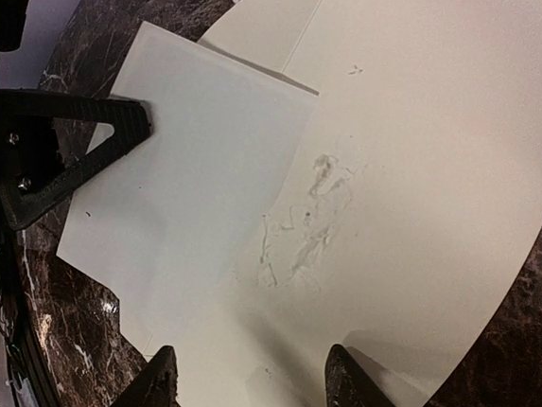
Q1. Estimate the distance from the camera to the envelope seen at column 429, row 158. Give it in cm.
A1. About 9.1 cm

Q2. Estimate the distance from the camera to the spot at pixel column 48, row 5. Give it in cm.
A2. About 32.2 cm

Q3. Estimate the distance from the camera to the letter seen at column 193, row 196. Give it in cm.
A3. About 13.6 cm

